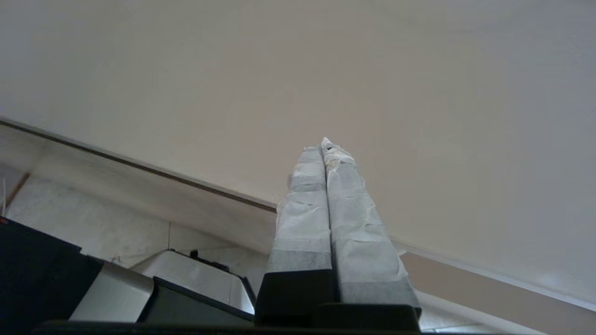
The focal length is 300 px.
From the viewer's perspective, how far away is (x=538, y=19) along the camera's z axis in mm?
254

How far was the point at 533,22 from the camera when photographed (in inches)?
10.02
